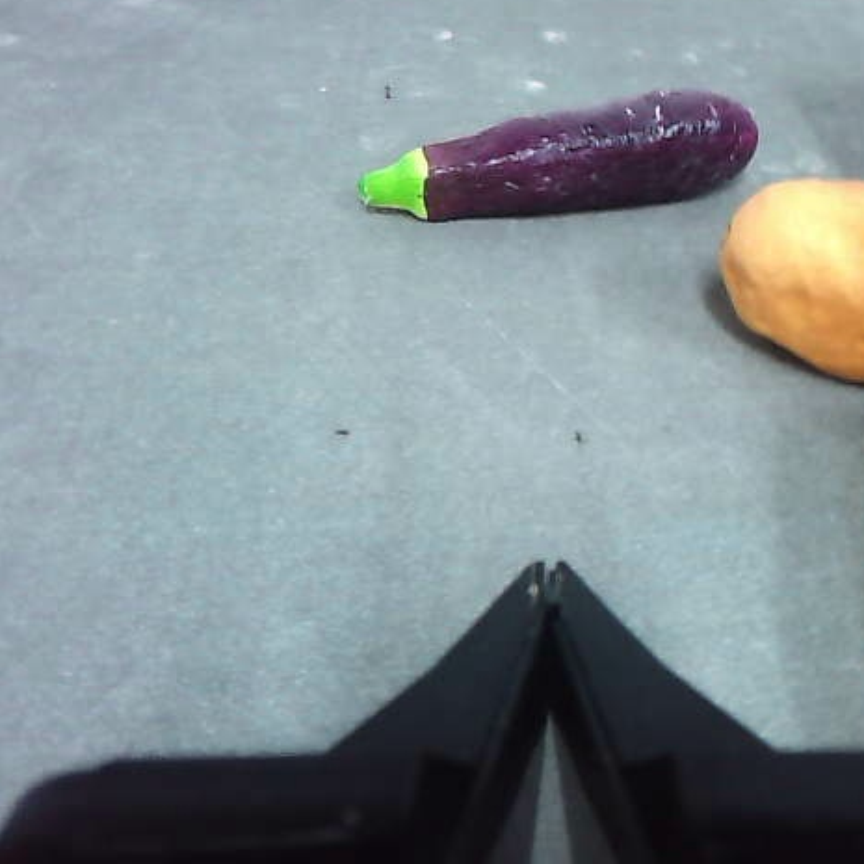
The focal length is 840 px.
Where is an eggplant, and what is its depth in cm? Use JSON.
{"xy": [571, 155], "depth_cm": 34.1}
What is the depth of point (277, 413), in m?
0.265
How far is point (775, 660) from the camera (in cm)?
21.0
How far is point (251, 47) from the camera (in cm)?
47.0
